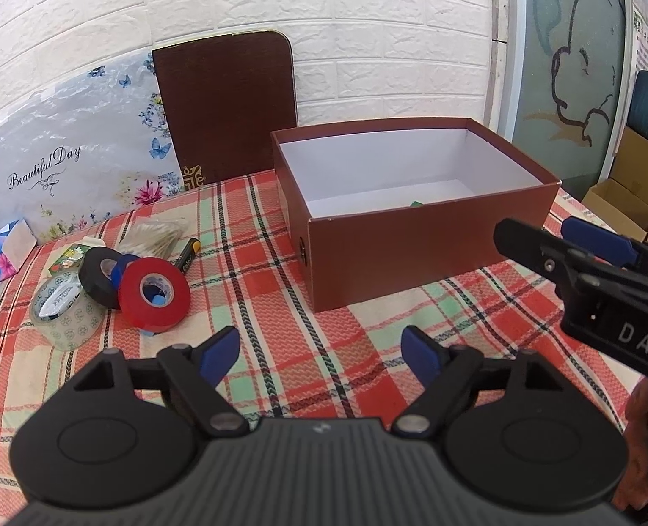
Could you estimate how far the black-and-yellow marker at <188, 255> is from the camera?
34.0 cm

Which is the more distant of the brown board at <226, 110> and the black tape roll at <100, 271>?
The brown board

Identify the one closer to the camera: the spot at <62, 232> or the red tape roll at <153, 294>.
The red tape roll at <153, 294>

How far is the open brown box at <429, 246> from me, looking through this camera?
26.3 cm

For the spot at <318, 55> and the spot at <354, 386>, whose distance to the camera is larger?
The spot at <318, 55>

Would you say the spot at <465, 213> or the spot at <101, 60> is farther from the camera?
The spot at <101, 60>

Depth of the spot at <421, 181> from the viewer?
44.0 cm

